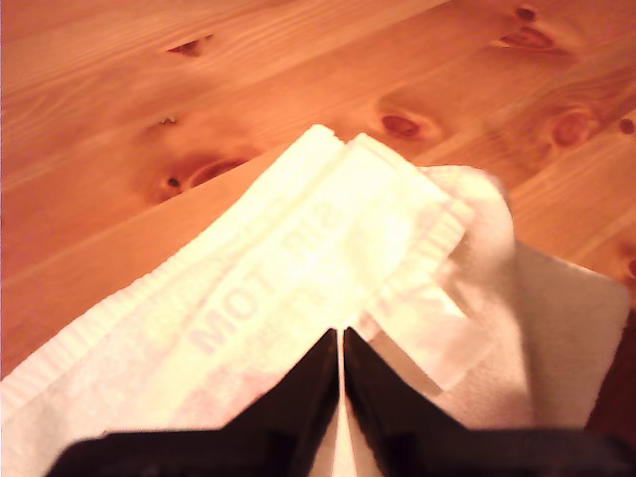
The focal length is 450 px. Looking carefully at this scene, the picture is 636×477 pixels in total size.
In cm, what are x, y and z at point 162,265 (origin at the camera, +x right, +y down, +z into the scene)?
(-7.9, 0.9, 21.5)

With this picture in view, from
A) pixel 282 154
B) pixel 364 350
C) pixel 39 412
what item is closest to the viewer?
pixel 364 350

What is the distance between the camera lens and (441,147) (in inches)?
10.55

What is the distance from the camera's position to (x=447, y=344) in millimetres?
211

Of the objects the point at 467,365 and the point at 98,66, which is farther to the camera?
the point at 98,66

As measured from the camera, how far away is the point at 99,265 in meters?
0.212

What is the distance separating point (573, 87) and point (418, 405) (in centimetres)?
29.6

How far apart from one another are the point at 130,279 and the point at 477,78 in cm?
24.4

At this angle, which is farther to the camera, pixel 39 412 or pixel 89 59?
pixel 89 59

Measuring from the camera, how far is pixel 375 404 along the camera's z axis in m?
0.087

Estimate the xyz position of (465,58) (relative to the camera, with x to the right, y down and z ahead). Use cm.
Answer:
(9.1, -12.7, 30.3)

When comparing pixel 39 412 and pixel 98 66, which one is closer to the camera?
pixel 39 412

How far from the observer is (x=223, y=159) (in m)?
0.246

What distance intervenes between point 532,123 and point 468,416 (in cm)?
18.7

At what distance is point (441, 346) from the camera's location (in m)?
0.210

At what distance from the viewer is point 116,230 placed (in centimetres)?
22.1

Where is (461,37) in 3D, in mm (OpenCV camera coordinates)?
(91, -145, 312)

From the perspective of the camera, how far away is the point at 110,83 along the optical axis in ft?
0.850

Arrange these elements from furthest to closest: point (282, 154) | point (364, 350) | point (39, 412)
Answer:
point (282, 154) → point (39, 412) → point (364, 350)

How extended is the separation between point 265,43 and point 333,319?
0.188 metres

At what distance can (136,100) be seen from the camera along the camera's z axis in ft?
0.841

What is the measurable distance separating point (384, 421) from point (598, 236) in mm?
225

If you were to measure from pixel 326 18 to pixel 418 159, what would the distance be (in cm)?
12.3
